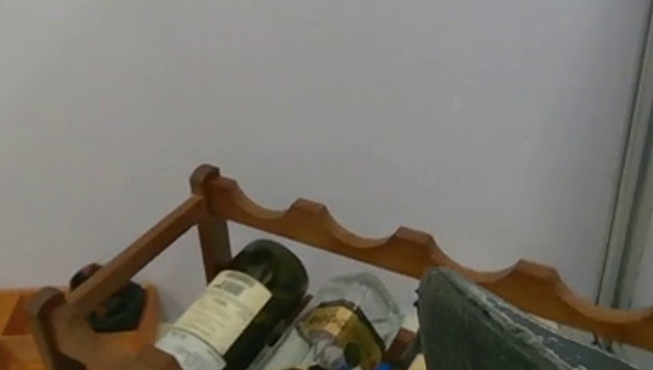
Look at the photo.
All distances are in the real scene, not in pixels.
how far apart the spot at pixel [402, 76] and the spot at pixel [28, 205] -> 0.453 m.
Ranking the spot at pixel [14, 98] and the spot at pixel [154, 302] by distance from the camera, which comes out farther? -> The spot at pixel [154, 302].
i need the depth for the spot at pixel [402, 76] -> 0.779 m.
Say whether the spot at pixel [126, 267] is located less than 1 m from the camera that shot this. Yes or no? -> Yes.
